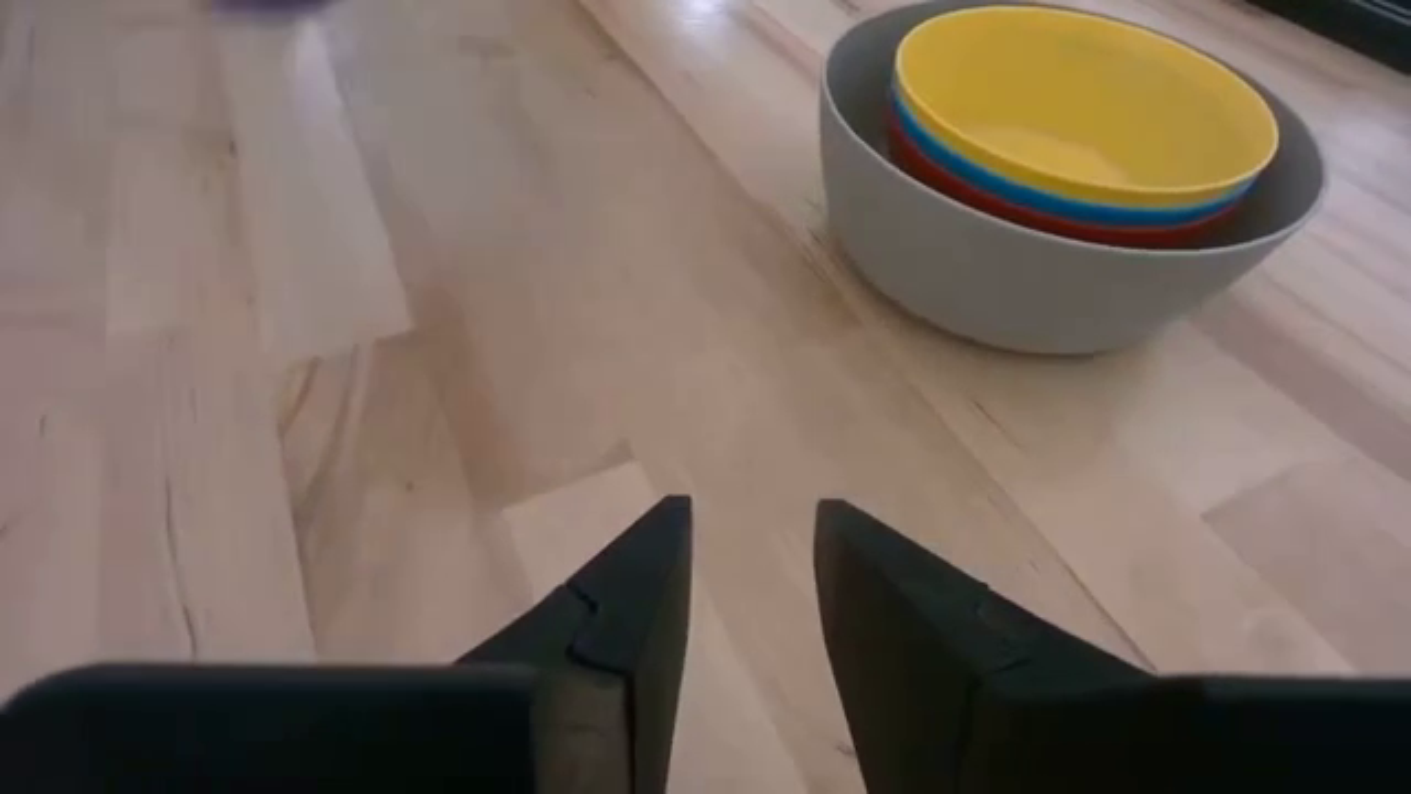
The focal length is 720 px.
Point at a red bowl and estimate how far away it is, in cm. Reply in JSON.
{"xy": [1114, 234], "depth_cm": 20.8}
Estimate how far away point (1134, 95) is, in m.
0.254
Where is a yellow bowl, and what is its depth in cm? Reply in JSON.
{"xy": [1065, 98], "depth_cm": 26.9}
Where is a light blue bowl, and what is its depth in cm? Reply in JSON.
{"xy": [1065, 208], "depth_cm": 20.6}
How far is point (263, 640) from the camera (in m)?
0.176
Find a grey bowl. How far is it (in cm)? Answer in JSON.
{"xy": [1030, 290], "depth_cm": 20.8}
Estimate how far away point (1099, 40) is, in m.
0.256
